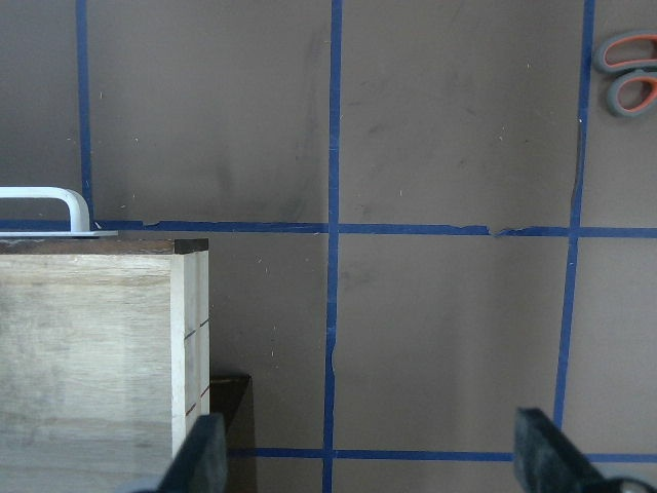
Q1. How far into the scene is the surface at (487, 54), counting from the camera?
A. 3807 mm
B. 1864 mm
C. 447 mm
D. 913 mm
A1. C

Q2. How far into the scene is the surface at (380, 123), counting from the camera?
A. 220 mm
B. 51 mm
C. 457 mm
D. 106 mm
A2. C

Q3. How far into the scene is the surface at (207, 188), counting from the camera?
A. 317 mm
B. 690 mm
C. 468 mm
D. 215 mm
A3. C

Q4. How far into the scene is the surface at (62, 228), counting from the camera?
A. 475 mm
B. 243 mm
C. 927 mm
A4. A

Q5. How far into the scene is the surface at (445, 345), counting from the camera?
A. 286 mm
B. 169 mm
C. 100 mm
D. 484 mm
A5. D

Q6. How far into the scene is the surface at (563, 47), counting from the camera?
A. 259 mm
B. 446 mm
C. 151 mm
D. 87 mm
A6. B

